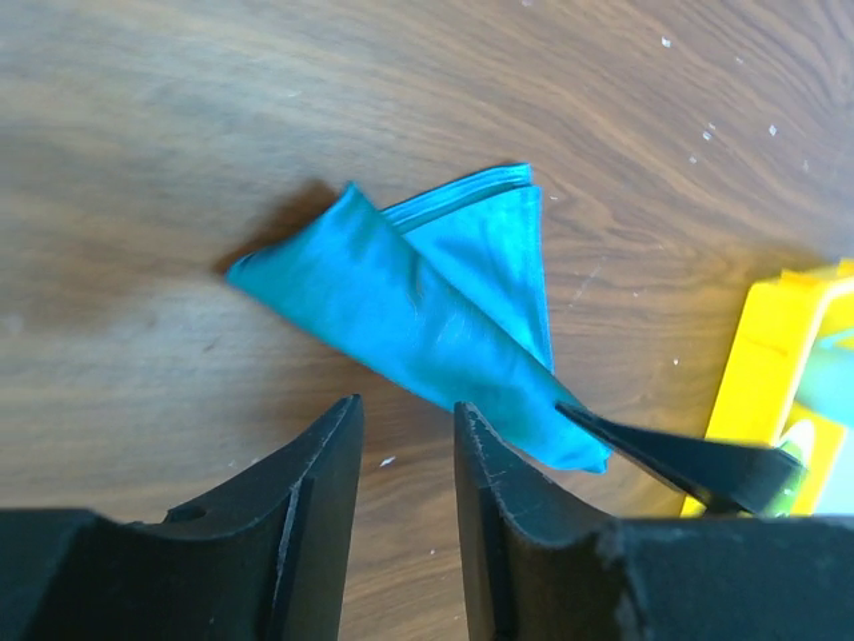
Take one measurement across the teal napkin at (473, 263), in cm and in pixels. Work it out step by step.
True size ≈ 12.6 cm
Edges: (406, 388), (527, 165)
Size in pixels = √((527 − 406)² + (388 − 165)²) = 254 px
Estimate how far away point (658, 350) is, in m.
0.41
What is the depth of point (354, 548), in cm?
28.3
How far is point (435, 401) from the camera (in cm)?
26.0
